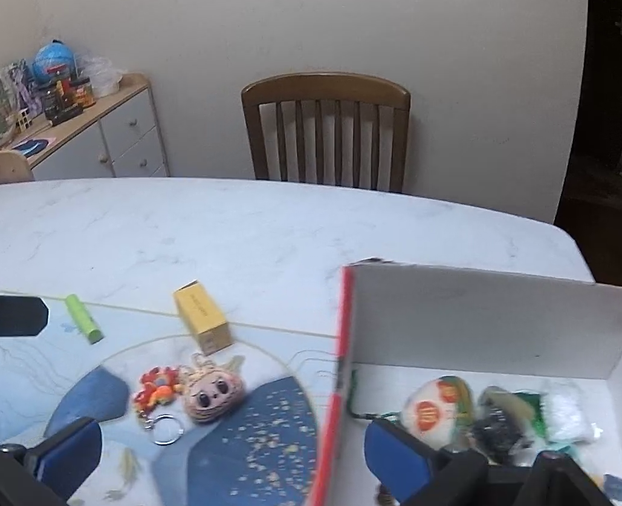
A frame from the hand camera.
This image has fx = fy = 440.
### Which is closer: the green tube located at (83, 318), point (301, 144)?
The green tube located at (83, 318)

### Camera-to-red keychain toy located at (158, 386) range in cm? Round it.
Around 36 cm

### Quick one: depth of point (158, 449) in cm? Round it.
Around 32 cm

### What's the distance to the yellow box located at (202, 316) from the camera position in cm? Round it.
Around 41 cm

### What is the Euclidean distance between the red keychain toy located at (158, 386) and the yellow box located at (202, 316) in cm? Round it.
Around 8 cm

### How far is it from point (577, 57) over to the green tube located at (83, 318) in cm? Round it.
Around 133 cm

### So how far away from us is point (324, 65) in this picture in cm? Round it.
Around 119 cm

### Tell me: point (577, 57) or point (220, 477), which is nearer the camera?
Point (220, 477)

